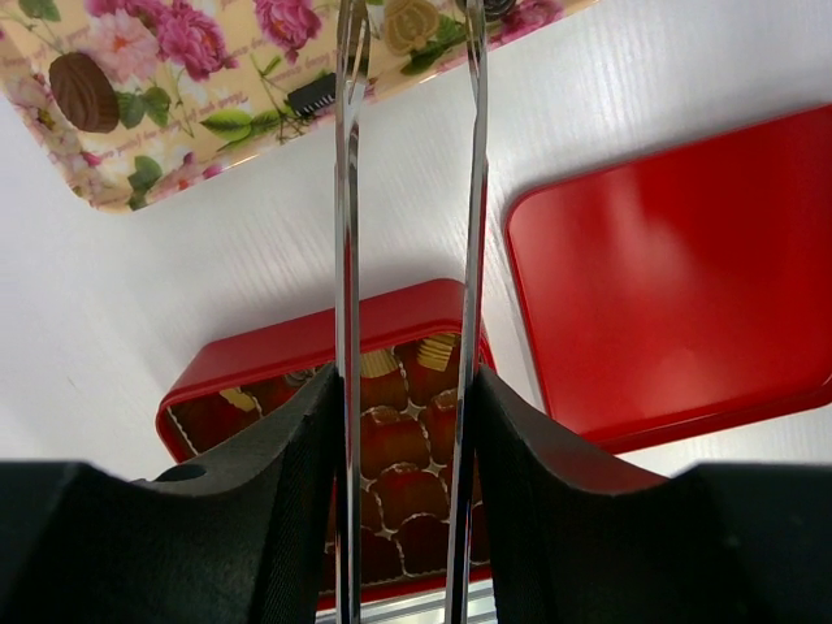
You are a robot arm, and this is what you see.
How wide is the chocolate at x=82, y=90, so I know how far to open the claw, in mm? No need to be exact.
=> 25
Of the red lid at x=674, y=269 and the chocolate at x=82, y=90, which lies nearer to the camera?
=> chocolate
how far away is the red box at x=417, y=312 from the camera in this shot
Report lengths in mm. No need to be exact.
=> 262
